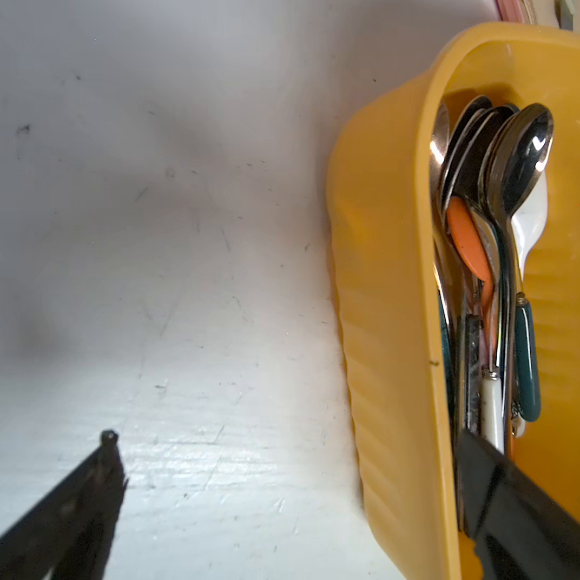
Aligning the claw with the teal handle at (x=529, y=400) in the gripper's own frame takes 15 cm to the right and 10 cm down.
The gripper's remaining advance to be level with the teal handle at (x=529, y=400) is 11 cm.
